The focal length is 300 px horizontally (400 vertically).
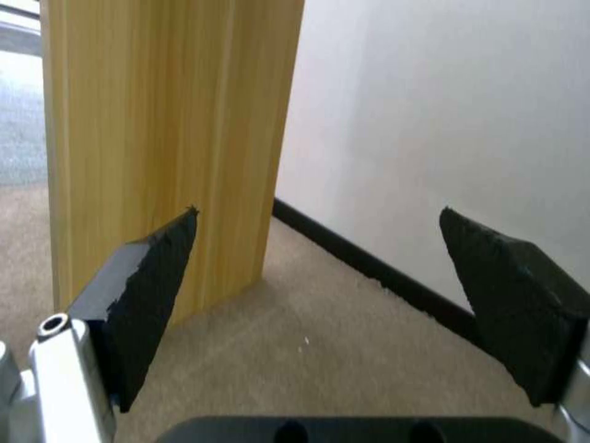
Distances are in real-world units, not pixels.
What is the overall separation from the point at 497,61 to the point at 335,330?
55.0 cm

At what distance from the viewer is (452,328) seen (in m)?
0.75

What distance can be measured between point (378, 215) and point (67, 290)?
0.71 metres

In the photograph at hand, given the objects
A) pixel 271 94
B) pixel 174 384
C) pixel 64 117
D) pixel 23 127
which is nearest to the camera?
pixel 64 117

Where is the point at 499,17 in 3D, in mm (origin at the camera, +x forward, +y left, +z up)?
(615, -423, 317)

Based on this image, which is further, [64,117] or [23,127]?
[23,127]

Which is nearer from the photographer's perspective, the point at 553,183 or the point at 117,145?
the point at 117,145

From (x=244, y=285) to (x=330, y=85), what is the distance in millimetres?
500

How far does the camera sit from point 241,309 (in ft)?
2.00

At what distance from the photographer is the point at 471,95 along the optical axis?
0.67m

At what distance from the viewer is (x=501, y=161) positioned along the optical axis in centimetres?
66.0

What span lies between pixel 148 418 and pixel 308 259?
1.721 ft

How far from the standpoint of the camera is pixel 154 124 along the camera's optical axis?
0.42 m

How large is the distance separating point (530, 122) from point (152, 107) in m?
0.72

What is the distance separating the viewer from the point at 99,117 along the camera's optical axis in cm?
36.6

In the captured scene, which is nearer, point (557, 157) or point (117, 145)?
point (117, 145)

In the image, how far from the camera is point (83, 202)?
37.3 cm

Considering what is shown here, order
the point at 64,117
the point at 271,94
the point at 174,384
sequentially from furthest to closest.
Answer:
1. the point at 271,94
2. the point at 174,384
3. the point at 64,117

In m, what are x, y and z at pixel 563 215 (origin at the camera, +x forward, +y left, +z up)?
(0.612, -0.552, 0.009)

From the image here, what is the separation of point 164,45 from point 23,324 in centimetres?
39.5

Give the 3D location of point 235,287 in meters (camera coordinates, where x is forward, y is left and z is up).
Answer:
(0.648, 0.132, -0.107)

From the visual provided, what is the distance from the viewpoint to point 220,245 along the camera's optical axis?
1.899 ft

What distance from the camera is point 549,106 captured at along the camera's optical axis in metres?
0.59
